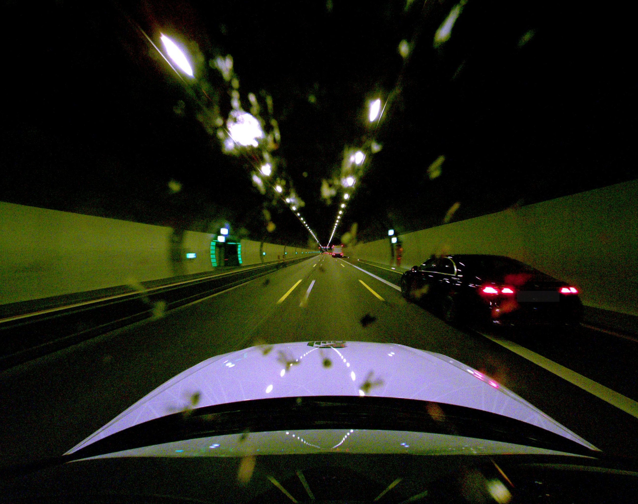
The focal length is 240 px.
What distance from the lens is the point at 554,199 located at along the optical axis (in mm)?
7059

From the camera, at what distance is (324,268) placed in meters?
22.4

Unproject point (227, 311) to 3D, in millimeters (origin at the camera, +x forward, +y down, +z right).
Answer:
(6330, 1597, -2536)

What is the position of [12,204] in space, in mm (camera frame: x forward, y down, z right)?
(7319, -1388, -9520)

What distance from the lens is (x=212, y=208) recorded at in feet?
58.2

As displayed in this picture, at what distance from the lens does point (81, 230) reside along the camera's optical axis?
9522 millimetres

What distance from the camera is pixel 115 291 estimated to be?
9724mm

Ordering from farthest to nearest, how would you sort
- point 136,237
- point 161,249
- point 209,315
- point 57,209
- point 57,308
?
1. point 161,249
2. point 136,237
3. point 57,209
4. point 57,308
5. point 209,315

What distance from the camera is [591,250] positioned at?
20.8 ft

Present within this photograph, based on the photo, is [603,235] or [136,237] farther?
[136,237]

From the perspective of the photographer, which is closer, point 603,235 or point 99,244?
point 603,235

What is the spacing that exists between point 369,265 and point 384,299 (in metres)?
19.6

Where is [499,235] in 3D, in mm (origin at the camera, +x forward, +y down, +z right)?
(9651, -596, 7112)

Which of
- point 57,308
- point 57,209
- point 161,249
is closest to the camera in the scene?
point 57,308

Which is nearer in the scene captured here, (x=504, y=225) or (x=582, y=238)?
(x=582, y=238)

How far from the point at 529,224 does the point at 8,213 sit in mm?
16645

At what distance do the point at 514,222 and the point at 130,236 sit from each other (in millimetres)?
16902

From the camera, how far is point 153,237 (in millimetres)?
13437

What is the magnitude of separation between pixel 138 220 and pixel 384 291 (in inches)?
492

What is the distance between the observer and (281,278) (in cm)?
1432

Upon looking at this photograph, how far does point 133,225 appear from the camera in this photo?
11914 mm

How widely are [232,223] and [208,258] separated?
4.40 metres

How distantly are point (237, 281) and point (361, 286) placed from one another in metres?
5.97
